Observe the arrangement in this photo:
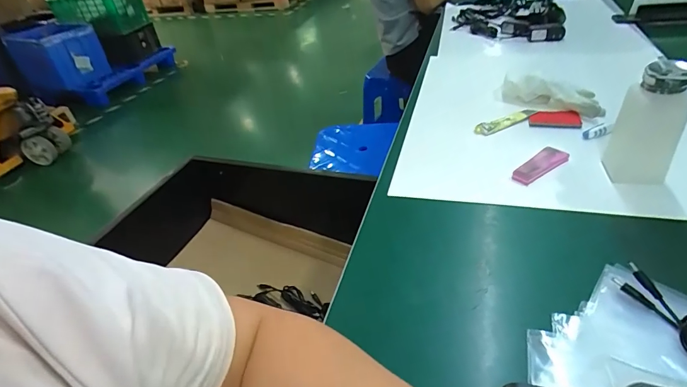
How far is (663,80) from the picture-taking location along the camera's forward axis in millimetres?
396

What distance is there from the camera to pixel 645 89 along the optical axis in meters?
0.416

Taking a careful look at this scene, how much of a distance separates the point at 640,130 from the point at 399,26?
1081 millimetres

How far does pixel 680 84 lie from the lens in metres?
0.390

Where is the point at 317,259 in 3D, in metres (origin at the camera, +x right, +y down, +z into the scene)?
(-0.057, 0.143, 0.842)

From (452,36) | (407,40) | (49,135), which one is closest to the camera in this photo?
(452,36)

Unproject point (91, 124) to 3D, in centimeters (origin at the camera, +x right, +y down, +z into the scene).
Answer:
(-155.8, -42.7, 239.4)

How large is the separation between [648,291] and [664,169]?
19.1 centimetres

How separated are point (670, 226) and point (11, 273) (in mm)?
543

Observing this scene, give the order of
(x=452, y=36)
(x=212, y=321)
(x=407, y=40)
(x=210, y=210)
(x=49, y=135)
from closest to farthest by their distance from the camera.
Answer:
(x=212, y=321) < (x=210, y=210) < (x=452, y=36) < (x=407, y=40) < (x=49, y=135)

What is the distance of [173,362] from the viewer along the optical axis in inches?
7.95

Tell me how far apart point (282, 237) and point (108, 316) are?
2.191ft

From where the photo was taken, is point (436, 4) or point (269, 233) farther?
point (436, 4)

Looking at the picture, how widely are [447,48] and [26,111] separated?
2.200 m

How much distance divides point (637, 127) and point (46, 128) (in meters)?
2.566

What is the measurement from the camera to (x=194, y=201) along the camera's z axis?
2.856 ft

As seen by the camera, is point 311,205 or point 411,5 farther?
point 411,5

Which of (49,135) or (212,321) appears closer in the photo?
(212,321)

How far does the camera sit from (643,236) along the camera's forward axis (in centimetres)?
42.5

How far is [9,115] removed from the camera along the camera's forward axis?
2.020 metres

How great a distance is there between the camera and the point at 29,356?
14.6 cm

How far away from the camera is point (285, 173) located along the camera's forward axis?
0.755 meters

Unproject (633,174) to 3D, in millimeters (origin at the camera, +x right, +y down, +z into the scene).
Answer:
(351, -23, 468)
